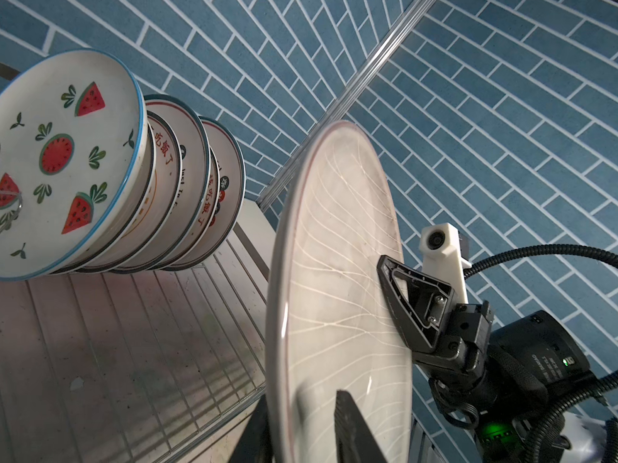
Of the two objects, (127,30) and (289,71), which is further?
(289,71)

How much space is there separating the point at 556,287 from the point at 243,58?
0.785 meters

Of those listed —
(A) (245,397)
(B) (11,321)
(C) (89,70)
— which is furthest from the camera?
(A) (245,397)

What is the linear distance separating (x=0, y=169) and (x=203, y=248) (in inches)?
7.92

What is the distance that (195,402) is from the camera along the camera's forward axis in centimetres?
28.3

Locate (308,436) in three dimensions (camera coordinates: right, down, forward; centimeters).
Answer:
(0.0, 7.0, 8.9)

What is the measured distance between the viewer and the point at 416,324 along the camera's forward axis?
0.641 feet

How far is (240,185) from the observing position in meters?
0.331

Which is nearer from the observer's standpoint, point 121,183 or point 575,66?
point 121,183

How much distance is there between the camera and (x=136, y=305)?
315mm

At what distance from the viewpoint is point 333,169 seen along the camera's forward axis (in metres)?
0.139

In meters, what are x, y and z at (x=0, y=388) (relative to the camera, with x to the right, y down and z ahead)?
(-0.242, 0.114, 0.189)

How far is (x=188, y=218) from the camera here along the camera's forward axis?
274mm

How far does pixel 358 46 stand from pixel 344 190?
0.714m

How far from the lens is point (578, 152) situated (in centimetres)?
55.1

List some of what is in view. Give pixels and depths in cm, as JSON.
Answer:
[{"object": "watermelon plate", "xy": [47, 160], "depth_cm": 24.8}]

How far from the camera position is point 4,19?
349 mm

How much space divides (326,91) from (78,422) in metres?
0.795
